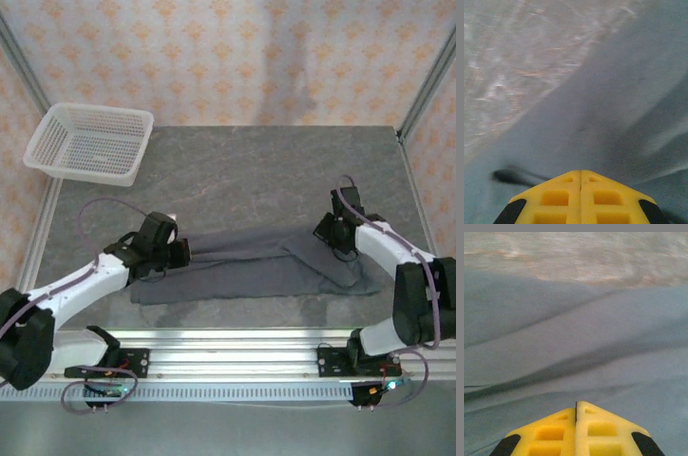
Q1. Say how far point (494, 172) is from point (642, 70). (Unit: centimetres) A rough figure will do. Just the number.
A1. 15

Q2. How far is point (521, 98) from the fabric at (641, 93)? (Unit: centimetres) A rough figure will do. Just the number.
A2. 9

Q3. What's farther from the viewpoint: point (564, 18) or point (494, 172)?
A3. point (494, 172)

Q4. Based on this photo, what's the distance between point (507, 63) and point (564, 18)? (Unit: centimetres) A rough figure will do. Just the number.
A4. 6

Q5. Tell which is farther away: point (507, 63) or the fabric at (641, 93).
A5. point (507, 63)

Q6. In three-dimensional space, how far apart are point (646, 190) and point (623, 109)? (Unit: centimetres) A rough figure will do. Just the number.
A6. 6

